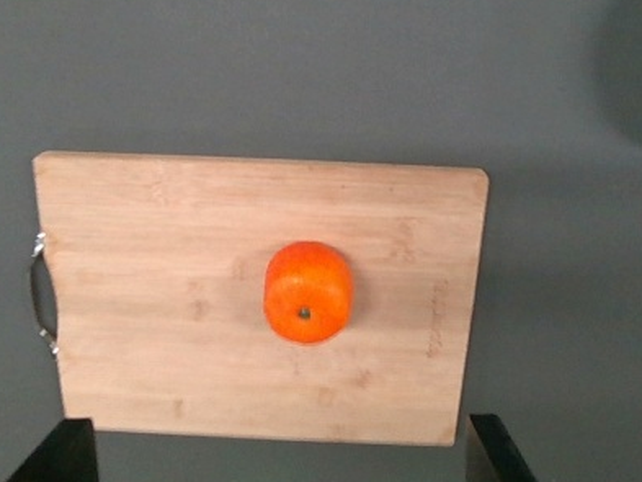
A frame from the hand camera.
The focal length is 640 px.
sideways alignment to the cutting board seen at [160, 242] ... 11 centimetres left.
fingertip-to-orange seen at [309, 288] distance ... 26 centimetres.
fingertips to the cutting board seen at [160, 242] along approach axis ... 32 centimetres.
